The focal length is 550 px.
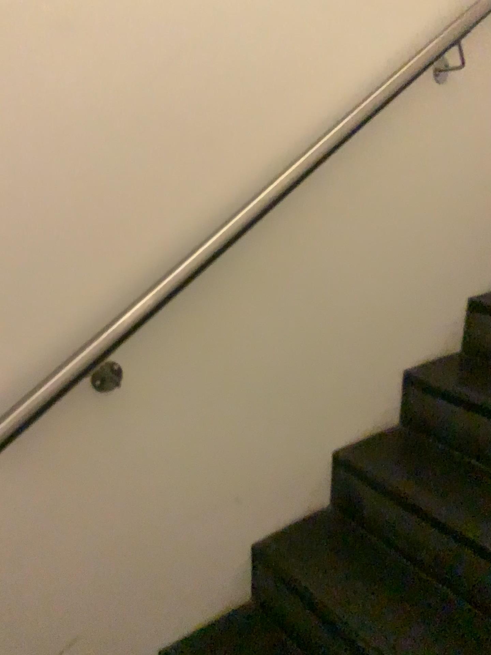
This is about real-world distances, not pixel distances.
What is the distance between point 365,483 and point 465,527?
0.27 meters

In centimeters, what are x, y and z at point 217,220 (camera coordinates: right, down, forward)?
(-5, -20, 108)

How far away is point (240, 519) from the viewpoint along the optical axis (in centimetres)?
134

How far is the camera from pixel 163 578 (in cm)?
123

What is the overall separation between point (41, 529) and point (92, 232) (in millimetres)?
552

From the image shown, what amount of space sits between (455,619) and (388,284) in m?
0.79

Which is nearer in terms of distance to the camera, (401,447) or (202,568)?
(202,568)

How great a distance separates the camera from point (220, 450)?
1242mm

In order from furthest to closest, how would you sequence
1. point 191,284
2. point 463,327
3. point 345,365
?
point 463,327 > point 345,365 > point 191,284

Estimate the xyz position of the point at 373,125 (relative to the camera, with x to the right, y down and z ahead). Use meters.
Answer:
(0.30, -0.45, 1.28)

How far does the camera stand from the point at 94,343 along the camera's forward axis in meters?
0.92

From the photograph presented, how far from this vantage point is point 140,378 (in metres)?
1.06

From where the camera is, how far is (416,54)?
4.02 feet

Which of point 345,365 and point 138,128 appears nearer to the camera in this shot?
point 138,128

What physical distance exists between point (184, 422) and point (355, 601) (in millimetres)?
546

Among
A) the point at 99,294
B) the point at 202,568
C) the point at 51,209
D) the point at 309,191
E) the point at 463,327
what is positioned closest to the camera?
the point at 51,209

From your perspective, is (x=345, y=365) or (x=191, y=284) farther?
(x=345, y=365)

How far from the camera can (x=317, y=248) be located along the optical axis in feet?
4.16

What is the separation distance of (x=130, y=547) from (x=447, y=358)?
42.1 inches

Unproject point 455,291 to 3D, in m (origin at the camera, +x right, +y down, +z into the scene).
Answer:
(0.63, -0.09, 1.65)

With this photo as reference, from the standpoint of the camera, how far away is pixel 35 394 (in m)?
0.86

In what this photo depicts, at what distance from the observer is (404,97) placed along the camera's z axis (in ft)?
4.38

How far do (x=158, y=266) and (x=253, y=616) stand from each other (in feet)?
3.03
